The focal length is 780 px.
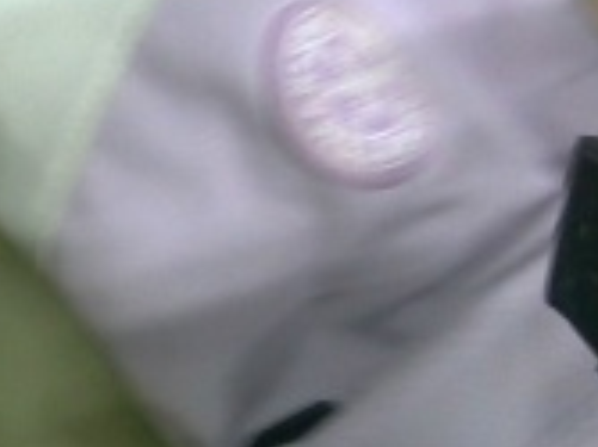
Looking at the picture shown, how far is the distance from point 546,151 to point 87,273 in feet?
0.238

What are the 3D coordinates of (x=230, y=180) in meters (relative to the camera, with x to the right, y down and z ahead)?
(-0.010, -0.006, 0.113)

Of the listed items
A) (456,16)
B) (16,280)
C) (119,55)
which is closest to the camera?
(119,55)

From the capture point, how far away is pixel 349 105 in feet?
0.386

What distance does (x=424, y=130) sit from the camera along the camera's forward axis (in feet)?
0.401

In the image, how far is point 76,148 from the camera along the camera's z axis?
4.30 inches

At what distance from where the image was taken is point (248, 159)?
11.4 cm

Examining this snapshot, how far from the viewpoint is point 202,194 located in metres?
0.112

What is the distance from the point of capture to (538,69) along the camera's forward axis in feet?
0.453

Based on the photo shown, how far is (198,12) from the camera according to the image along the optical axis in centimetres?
11.1

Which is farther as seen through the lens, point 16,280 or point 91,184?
point 16,280

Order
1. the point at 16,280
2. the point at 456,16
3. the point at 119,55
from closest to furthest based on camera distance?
1. the point at 119,55
2. the point at 456,16
3. the point at 16,280

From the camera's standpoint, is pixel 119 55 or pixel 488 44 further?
pixel 488 44

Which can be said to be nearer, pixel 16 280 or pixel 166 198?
pixel 166 198

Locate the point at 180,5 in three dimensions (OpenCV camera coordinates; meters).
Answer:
(-0.017, -0.032, 0.110)

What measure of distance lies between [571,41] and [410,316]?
0.058m

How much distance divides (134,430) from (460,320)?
0.075 metres

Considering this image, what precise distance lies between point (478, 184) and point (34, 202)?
0.065 m

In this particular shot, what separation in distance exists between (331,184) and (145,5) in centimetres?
3.8

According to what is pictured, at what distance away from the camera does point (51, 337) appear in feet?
0.524

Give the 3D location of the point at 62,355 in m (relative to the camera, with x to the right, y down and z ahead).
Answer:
(-0.049, 0.028, 0.160)

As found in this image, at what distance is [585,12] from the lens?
5.76 inches
